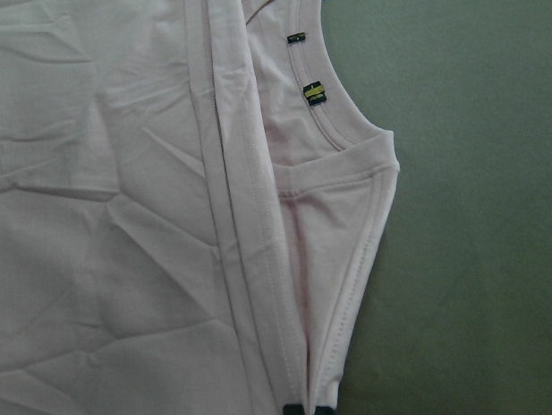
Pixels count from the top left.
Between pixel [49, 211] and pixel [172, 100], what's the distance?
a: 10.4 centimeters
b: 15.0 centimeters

a: 10.4 centimeters

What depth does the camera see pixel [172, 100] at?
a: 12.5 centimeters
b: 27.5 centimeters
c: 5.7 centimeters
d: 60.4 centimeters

b: 27.5 centimeters

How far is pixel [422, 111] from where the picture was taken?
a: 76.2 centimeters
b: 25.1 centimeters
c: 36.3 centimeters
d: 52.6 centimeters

b: 25.1 centimeters

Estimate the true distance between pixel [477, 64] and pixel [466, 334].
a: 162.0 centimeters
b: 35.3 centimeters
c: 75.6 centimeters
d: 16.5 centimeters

d: 16.5 centimeters

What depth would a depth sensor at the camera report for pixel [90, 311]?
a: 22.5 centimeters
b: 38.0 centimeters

a: 22.5 centimeters

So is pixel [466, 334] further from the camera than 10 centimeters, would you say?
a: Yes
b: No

a: Yes

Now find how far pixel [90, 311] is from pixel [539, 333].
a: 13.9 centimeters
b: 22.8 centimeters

b: 22.8 centimeters

